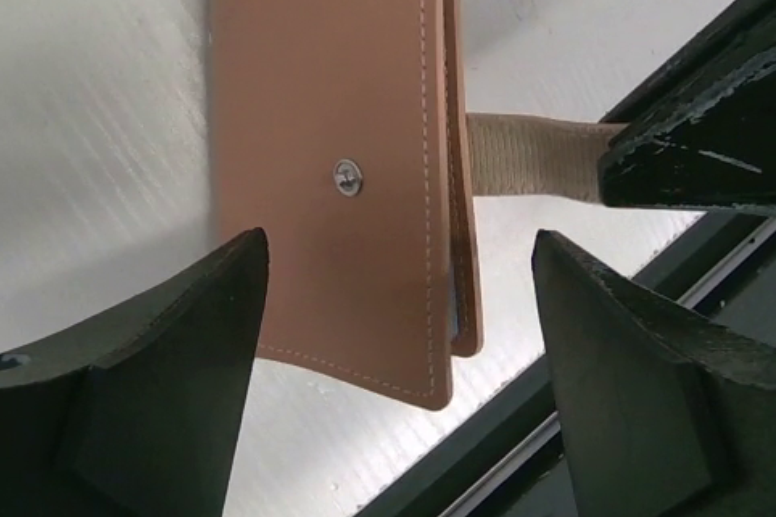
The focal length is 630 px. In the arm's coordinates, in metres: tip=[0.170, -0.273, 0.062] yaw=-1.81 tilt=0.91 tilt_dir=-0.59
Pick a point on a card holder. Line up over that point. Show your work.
Card holder: pixel (350, 152)
Where the gripper would land: (399, 243)
Error right in the image ~ -0.012 m
Error up in the image ~ 0.022 m
Image right, in the arm's axes = (cos(yaw), sin(yaw)) = (cos(-1.81), sin(-1.81)) = (-0.237, -0.972)
Image up, in the arm's axes = (-sin(yaw), cos(yaw)) = (0.972, -0.237)
Move = error right * image right + error up * image up = -0.012 * (-0.237, -0.972) + 0.022 * (0.972, -0.237) = (0.024, 0.006) m
Goal = tip + move = (0.170, -0.273) + (0.024, 0.006) = (0.194, -0.267) m
Distance to move = sqrt(0.024**2 + 0.006**2) = 0.025 m
Lined up to begin with (within 0.02 m)? 0.025 >= 0.02, so no
